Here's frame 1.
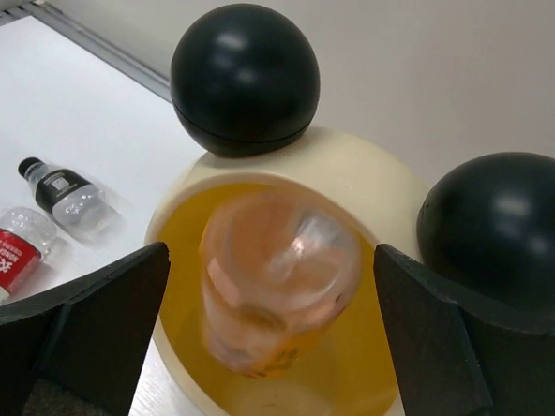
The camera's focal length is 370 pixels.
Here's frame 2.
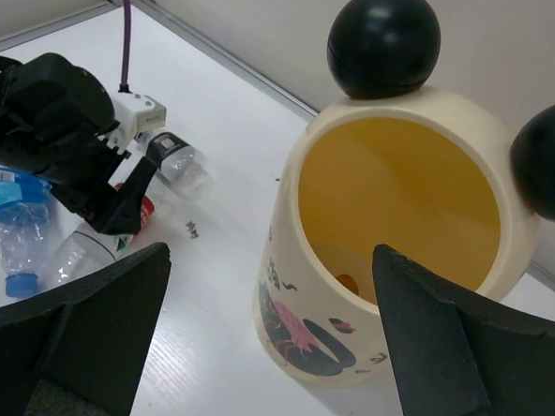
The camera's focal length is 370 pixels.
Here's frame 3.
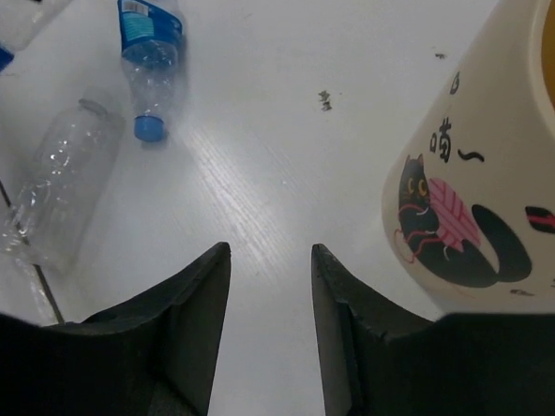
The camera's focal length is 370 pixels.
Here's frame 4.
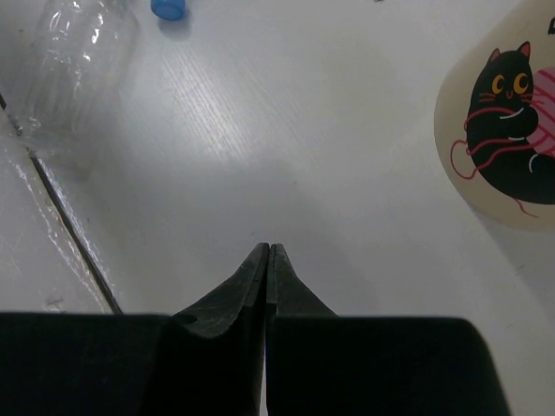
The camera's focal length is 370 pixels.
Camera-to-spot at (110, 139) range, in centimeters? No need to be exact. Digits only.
35
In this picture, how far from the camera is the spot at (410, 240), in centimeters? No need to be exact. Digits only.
35
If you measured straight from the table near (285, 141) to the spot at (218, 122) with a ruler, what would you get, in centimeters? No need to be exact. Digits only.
7
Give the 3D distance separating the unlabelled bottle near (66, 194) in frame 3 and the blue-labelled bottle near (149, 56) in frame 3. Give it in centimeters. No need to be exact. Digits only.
19
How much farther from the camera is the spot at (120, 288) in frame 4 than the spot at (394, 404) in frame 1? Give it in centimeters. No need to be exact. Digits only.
16
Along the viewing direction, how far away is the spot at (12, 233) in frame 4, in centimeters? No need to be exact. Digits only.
33
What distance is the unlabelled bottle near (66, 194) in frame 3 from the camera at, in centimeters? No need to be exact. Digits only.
43
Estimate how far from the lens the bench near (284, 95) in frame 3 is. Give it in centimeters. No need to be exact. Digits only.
47
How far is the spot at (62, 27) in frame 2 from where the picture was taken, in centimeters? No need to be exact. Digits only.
76
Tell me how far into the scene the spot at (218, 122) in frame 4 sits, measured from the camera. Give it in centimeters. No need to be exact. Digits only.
36
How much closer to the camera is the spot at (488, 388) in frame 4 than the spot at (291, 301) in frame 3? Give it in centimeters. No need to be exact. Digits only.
36
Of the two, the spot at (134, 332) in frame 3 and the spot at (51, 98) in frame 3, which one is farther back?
spot at (51, 98) in frame 3
